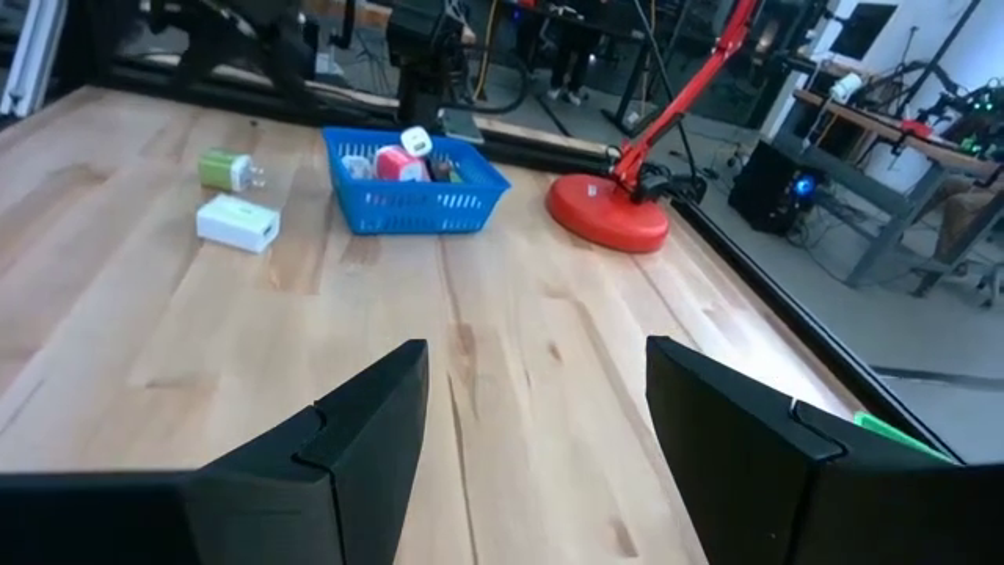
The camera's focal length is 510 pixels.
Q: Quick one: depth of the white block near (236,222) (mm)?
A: Its depth is about 373 mm.
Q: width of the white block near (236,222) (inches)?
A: Probably around 1.4 in.
